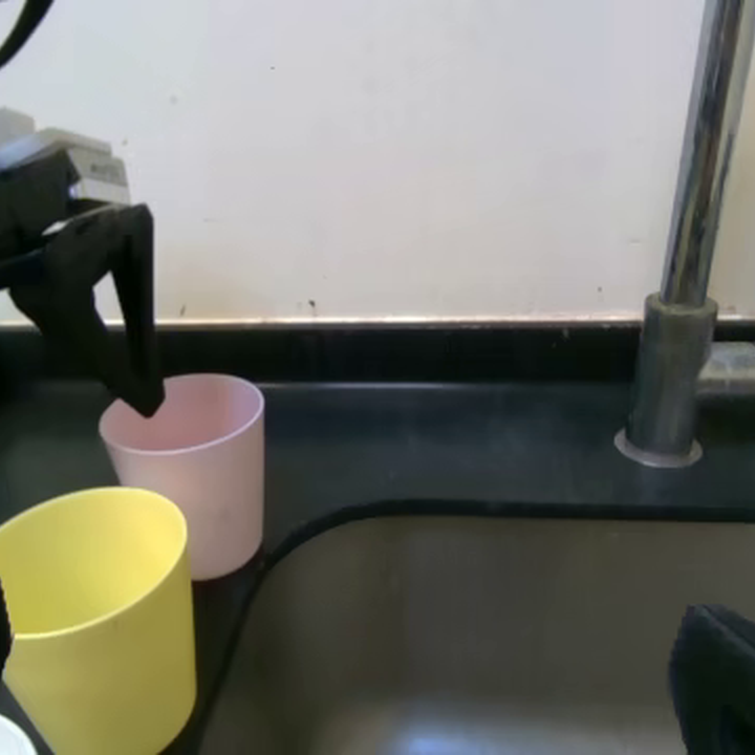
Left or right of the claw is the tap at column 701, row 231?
right

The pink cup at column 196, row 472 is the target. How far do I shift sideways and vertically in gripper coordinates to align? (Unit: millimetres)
66 to the left, then 99 down

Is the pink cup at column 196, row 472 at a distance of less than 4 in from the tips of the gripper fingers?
no

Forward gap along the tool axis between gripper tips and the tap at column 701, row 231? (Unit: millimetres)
270

